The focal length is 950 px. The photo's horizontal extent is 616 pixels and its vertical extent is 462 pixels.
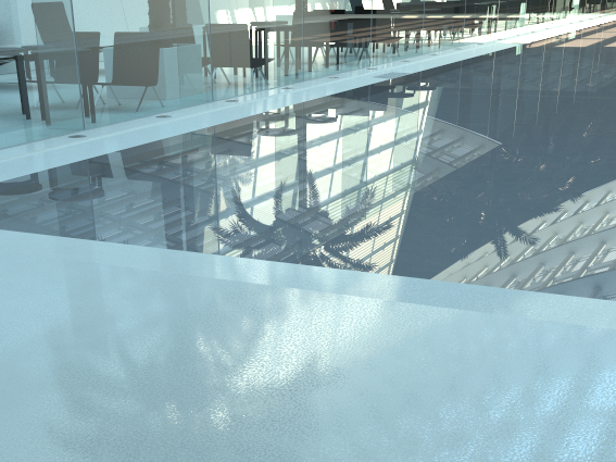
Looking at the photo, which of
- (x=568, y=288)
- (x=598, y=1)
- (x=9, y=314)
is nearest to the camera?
(x=9, y=314)

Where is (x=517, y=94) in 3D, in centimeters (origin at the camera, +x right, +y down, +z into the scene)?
(291, -182, 1429)

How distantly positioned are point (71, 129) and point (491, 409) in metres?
8.13

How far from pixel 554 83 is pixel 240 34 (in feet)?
16.3

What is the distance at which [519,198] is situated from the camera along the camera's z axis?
7476 millimetres

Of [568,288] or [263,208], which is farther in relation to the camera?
[263,208]

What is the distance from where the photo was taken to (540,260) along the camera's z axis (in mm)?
5769

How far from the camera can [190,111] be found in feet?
41.2

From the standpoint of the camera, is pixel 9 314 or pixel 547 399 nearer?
pixel 547 399

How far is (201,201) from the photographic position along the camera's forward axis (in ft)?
24.6

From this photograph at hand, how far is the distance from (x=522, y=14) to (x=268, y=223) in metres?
22.9

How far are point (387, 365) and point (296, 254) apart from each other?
6.67ft

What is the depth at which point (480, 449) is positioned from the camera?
3.21 m

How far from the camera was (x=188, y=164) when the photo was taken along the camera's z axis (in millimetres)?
9087

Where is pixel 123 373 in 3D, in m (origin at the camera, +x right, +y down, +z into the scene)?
(-0.77, 0.58, 3.91)

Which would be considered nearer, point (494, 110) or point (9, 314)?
point (9, 314)

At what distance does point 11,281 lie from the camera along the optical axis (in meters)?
5.27

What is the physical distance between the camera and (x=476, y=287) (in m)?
5.23

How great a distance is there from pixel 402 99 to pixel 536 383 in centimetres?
1034

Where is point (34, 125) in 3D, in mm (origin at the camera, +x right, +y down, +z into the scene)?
(-2826, -1057, 10245)

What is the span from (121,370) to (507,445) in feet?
5.41

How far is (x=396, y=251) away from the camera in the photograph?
19.7 feet

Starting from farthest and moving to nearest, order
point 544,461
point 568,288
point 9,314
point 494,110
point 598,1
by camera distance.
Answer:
point 598,1 → point 494,110 → point 568,288 → point 9,314 → point 544,461
